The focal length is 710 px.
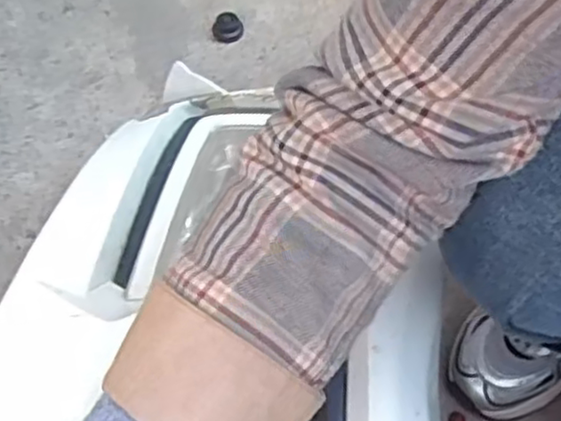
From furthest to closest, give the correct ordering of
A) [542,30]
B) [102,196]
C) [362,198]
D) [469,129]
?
[102,196] > [362,198] > [469,129] > [542,30]

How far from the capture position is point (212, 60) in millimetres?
924

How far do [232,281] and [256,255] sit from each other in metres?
0.01

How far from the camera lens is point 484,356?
24.61 inches

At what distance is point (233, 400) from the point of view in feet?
0.86

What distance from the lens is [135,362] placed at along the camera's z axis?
0.27 m

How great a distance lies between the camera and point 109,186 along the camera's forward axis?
0.59 meters

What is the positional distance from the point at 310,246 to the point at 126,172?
14.06 inches

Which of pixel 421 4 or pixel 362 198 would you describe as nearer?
pixel 421 4

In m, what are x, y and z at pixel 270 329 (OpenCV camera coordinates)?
(-0.004, 0.046, 0.273)

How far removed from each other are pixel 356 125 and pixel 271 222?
0.166ft

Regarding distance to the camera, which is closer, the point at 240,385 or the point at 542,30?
the point at 542,30

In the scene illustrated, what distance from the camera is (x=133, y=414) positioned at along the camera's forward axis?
262 mm

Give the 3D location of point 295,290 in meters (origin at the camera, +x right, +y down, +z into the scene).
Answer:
(0.006, 0.031, 0.274)

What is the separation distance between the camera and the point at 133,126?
0.68 metres

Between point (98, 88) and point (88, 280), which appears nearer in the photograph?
point (88, 280)

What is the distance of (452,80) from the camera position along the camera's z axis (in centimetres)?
24.6

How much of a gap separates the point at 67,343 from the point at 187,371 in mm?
204

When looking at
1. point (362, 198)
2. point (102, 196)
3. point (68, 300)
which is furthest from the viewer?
point (102, 196)

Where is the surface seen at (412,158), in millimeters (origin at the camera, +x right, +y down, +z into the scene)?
(51, -20, 272)

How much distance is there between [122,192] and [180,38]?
0.44 metres

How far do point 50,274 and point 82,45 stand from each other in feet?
1.71

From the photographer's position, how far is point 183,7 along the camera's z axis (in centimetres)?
98.3
